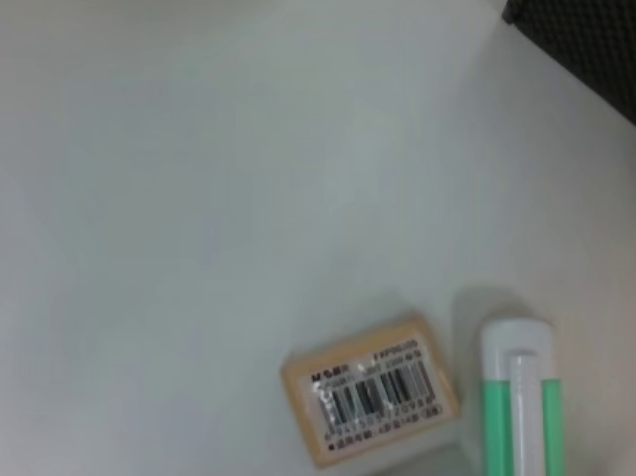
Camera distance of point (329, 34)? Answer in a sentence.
The depth is 19.6 centimeters.

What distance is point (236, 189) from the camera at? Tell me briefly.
Around 19.5 centimeters.

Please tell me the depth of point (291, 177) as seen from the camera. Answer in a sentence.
I'd estimate 19.4 centimeters.

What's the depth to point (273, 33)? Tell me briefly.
Somewhere near 19.7 centimeters.

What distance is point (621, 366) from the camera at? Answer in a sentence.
It's about 18.7 centimeters away.

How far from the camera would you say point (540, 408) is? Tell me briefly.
17.6 centimeters or so.

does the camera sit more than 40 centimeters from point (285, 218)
no

